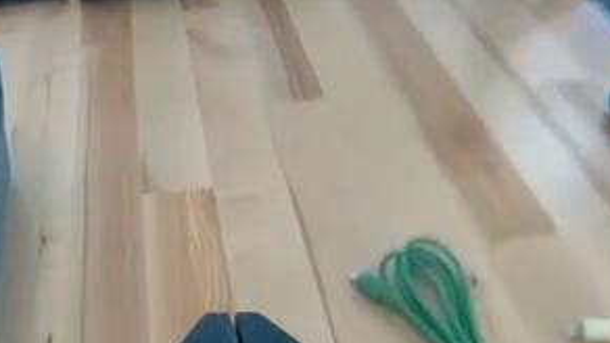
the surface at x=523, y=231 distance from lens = 391 millimeters.
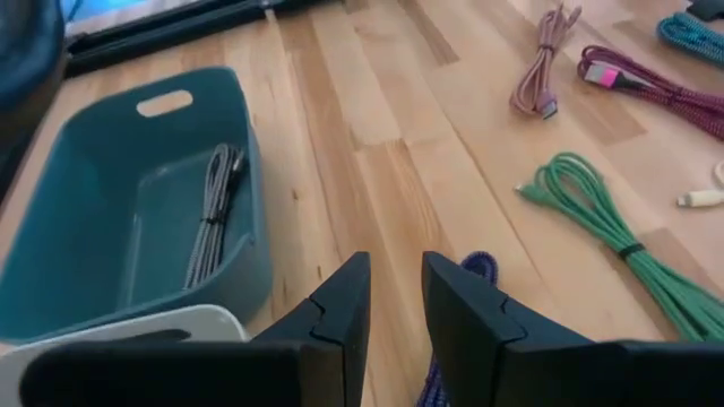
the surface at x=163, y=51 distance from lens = 504 millimeters.
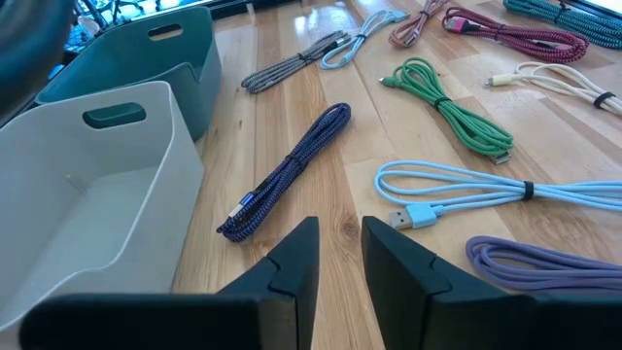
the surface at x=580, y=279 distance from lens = 157 millimeters.
